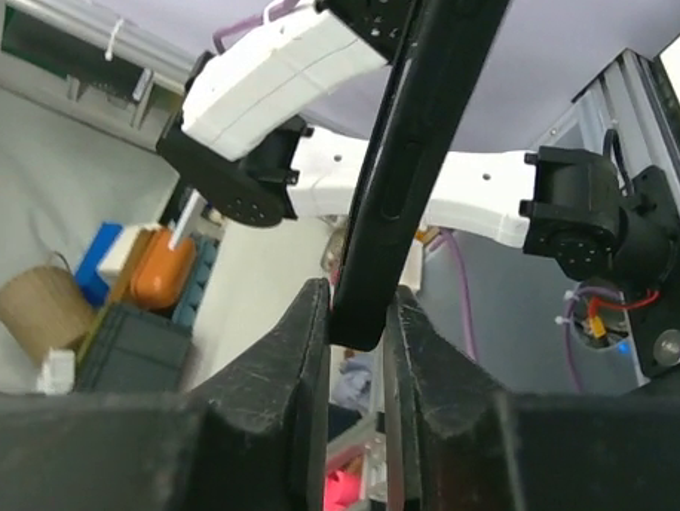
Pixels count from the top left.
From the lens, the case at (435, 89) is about 0.104 meters away.
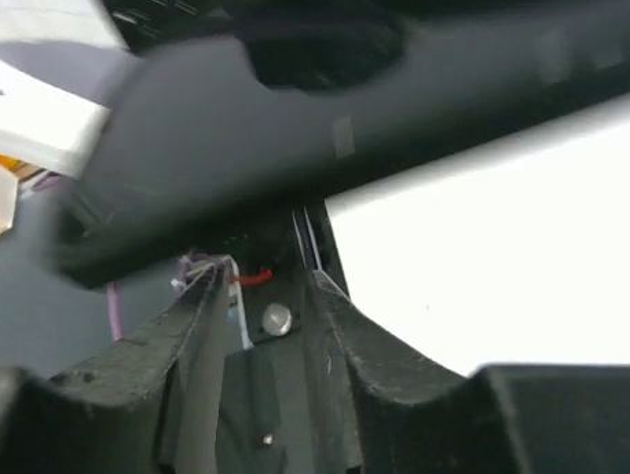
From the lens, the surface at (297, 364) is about 0.497 meters away.
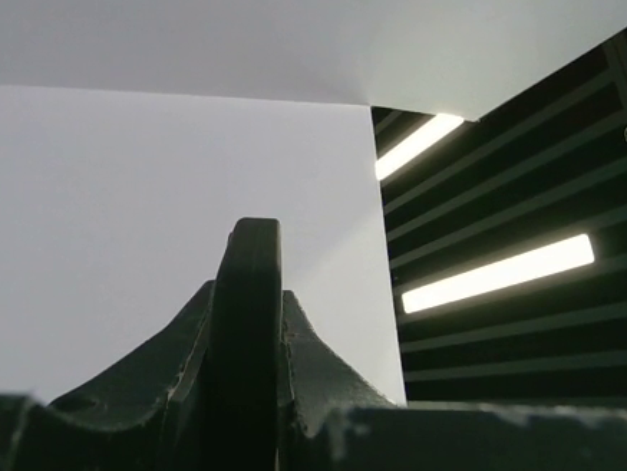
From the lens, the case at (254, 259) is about 0.120 meters away.
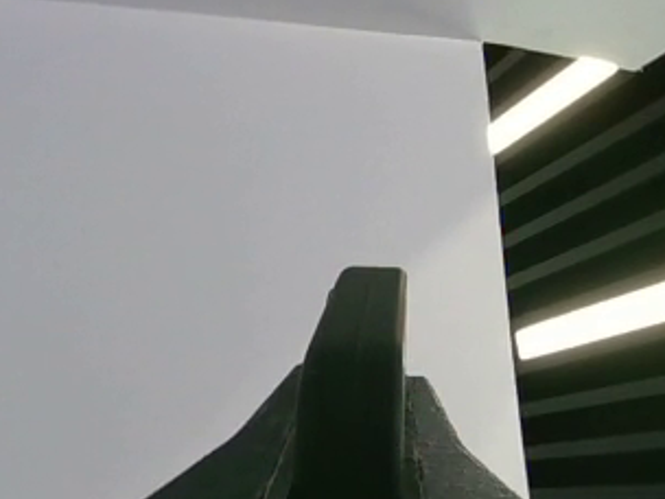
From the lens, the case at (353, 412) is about 0.105 meters away.
